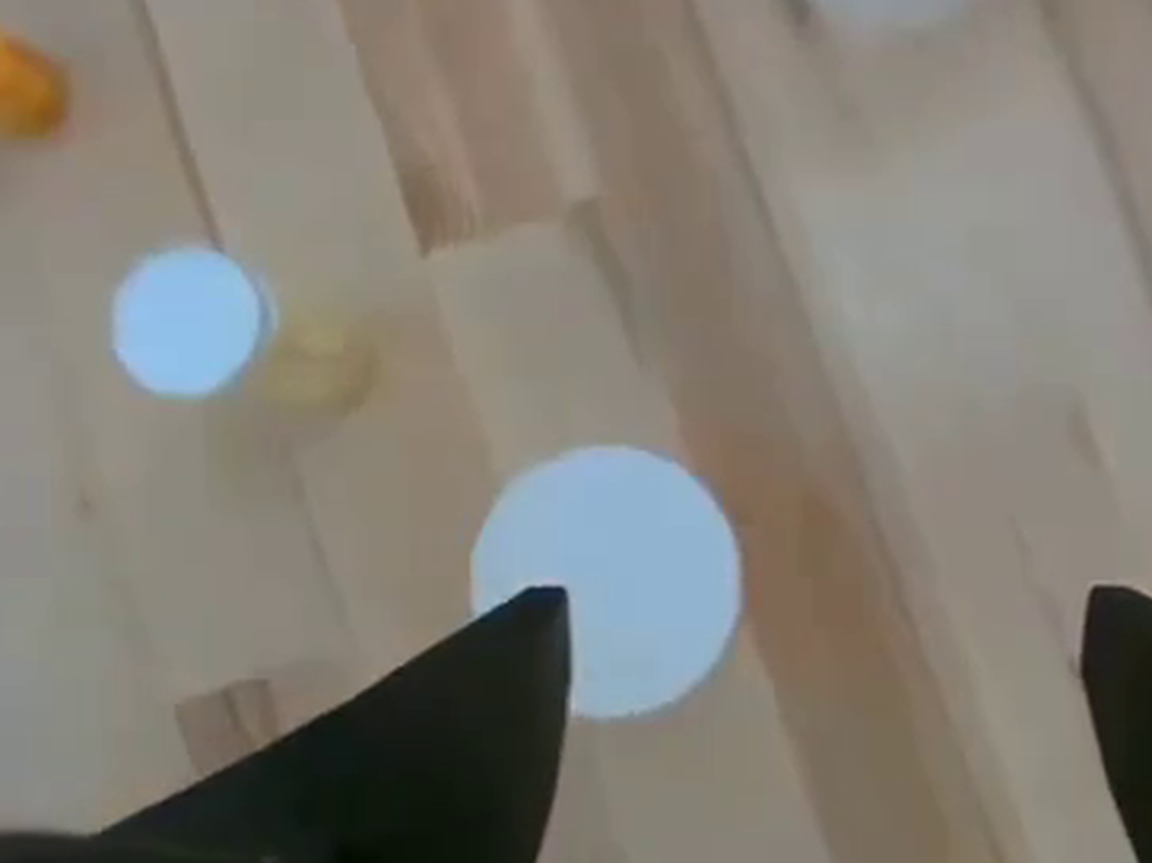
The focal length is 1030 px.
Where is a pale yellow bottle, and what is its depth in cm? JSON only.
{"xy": [207, 337], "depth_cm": 17.5}
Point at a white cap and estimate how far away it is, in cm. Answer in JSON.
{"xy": [607, 528], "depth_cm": 16.9}
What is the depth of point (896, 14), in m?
0.239
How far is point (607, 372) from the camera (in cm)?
23.7
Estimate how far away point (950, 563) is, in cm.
23.2
